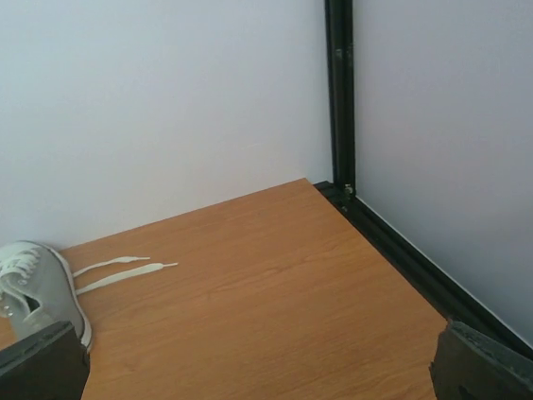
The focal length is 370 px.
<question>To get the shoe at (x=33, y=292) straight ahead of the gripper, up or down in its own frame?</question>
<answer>down</answer>
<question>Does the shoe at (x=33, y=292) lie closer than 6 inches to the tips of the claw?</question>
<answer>no</answer>
